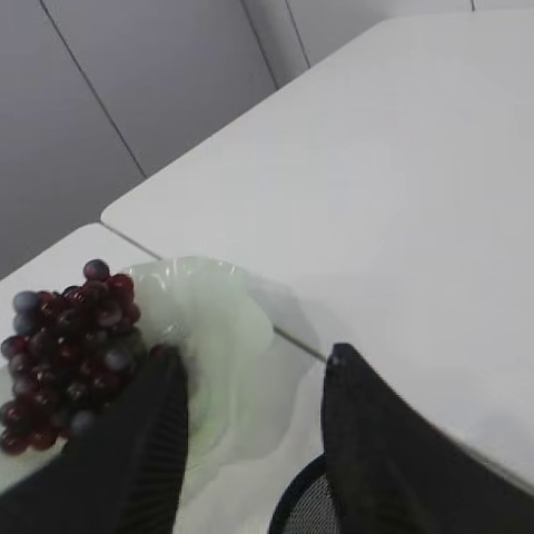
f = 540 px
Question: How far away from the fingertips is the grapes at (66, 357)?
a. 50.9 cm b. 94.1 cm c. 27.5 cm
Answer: c. 27.5 cm

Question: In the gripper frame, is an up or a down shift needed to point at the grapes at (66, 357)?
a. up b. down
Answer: b. down

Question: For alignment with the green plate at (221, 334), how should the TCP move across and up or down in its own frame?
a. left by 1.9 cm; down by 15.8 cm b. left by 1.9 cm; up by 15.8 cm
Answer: a. left by 1.9 cm; down by 15.8 cm

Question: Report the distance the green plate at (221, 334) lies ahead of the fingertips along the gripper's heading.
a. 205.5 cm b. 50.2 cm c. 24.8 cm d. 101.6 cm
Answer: c. 24.8 cm

